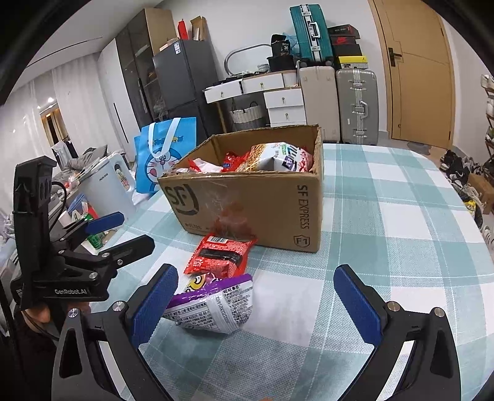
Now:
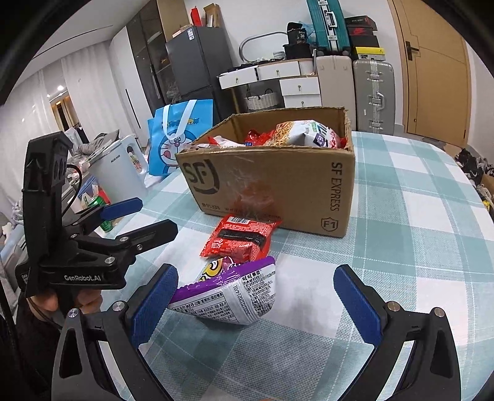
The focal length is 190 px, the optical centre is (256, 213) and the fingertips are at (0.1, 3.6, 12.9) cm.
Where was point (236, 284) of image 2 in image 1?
[218, 296]
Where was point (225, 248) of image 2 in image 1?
[205, 266]
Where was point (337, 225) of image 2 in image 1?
[309, 242]
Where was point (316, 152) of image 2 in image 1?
[281, 176]
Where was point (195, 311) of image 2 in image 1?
[182, 318]
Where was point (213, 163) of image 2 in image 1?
[191, 187]
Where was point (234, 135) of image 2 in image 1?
[214, 156]
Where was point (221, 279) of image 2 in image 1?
[204, 291]
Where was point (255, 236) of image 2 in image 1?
[231, 255]
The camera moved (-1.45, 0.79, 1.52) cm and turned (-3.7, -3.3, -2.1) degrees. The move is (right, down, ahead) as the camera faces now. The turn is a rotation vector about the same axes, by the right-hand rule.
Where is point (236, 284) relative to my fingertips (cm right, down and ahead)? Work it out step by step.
In image 1: (218, 296)
Lens distortion: too large to triangulate
Depth: about 11.8 cm
Right of the camera: about -1.3 cm
Down from the camera: about 4.7 cm
From the fingertips = (right, down, depth) - fingertips = (-1.3, 4.7, 11.8) - (0.1, 3.6, 12.9) = (-1.4, 1.1, -1.1) cm
If I closed now, would that point be between the fingertips? yes
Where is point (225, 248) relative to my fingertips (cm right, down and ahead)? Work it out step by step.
In image 1: (205, 266)
Lens distortion: small
Corrected for the turn = (205, 266) rotated by (3.7, 3.3, 2.1) degrees = (216, 251)
Shift in x = 216 - 225 = -9 px, too small to triangulate
Depth: about 18.8 cm
Right of the camera = (x - centre x) * depth / focal length = (225 - 256) * 18.8 / 190 = -3.1 cm
Down from the camera = (y - centre y) * depth / focal length = (248 - 213) * 18.8 / 190 = 3.5 cm
From the fingertips = (right, down, depth) - fingertips = (-3.1, 3.5, 18.8) - (0.1, 3.6, 12.9) = (-3.2, -0.1, 5.9) cm
If I closed now, would that point be between the fingertips? no
